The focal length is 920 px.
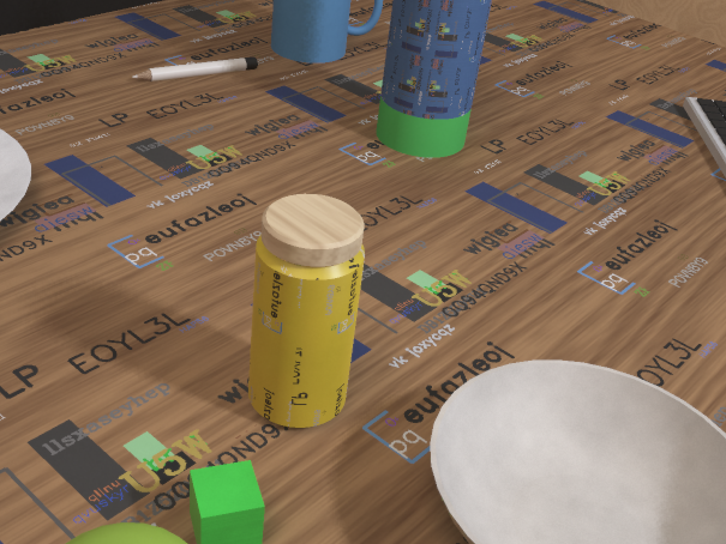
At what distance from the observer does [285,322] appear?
0.51 meters

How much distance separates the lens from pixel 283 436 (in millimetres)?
549

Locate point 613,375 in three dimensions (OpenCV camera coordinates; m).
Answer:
(0.151, 0.063, 0.558)

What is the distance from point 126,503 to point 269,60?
638 millimetres

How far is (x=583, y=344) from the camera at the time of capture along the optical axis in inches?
25.82

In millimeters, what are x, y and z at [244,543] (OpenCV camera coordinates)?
(-61, 140, 475)

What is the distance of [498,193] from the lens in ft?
2.71

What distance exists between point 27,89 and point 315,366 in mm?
534

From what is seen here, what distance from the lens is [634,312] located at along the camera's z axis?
696 millimetres

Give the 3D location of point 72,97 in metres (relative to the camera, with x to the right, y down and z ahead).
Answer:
(-0.284, -0.171, 0.891)

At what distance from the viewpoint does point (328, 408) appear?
0.55 m

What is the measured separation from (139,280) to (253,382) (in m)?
0.16

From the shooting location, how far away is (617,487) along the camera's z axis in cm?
54.0

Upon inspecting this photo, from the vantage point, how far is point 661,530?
0.52m

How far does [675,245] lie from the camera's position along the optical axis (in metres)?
0.78
